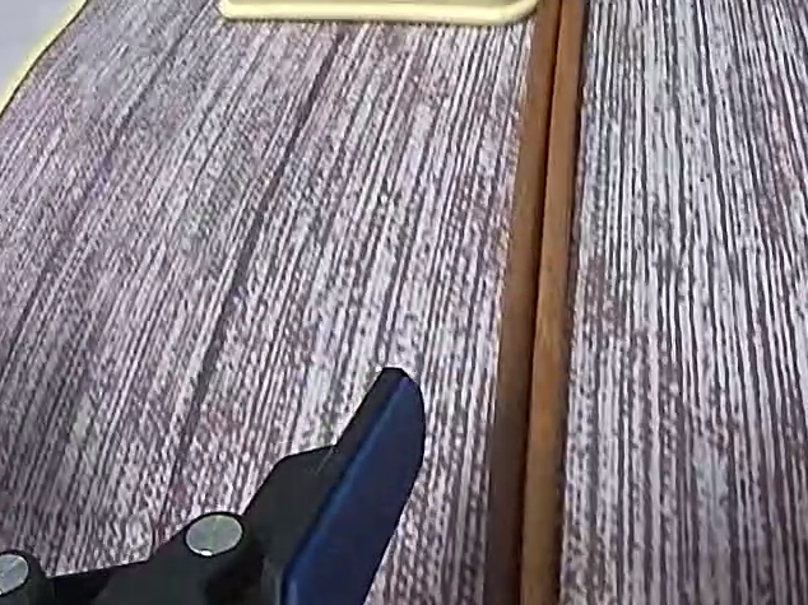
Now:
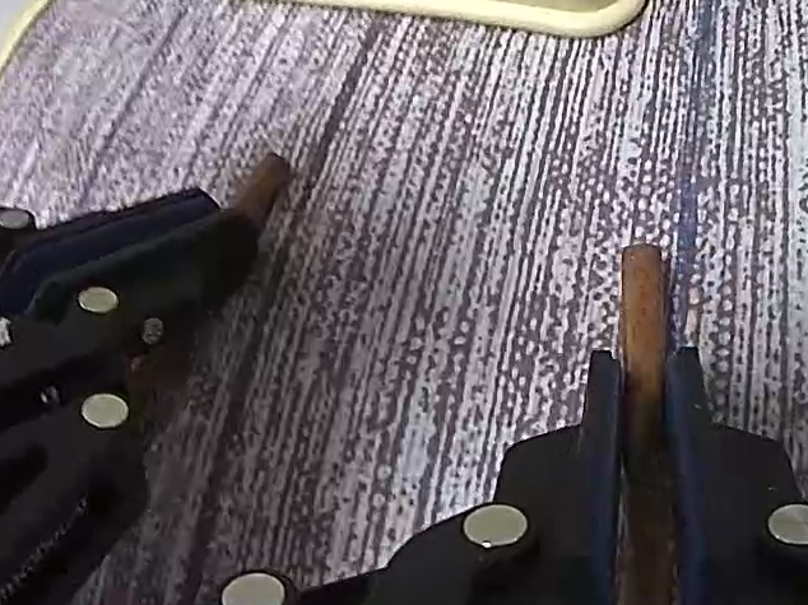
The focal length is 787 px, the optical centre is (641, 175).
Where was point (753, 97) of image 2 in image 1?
[620, 51]
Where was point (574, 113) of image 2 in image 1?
[492, 69]
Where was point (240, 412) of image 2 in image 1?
[244, 271]
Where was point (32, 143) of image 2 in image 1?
[55, 129]
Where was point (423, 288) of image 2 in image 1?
[386, 179]
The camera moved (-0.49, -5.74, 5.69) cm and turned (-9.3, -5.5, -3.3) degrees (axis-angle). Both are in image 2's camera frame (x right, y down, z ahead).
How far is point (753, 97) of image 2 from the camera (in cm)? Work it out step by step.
In image 1: (620, 51)
Lens distortion: small
With the camera's turn undone = (620, 51) rotated by (9.3, 5.5, 3.3) degrees = (708, -84)
Disparity in y = -84 − 97 = -181 px
Pixels from centre = -84 − 175 = -259 px
Depth = (focal length × move down − pixels from centre × move ahead) ÷ disparity = (787 × (-5.74) − (-259) × 5.69) ÷ (-181) = (-4517.38 − (-1473.71)) ÷ (-181) = -3043.67 ÷ (-181) = 16.8 cm
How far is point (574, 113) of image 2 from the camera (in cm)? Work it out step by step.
In image 1: (492, 69)
Lens distortion: small
With the camera's turn undone = (492, 69) rotated by (9.3, 5.5, 3.3) degrees = (575, -69)
Disparity in y = -69 − 113 = -182 px
Pixels from centre = -69 − 175 = -244 px
Depth = (focal length × move down − pixels from centre × move ahead) ÷ disparity = (787 × (-5.74) − (-244) × 5.69) ÷ (-182) = (-4517.38 − (-1388.36)) ÷ (-182) = -3129.02 ÷ (-182) = 17.2 cm
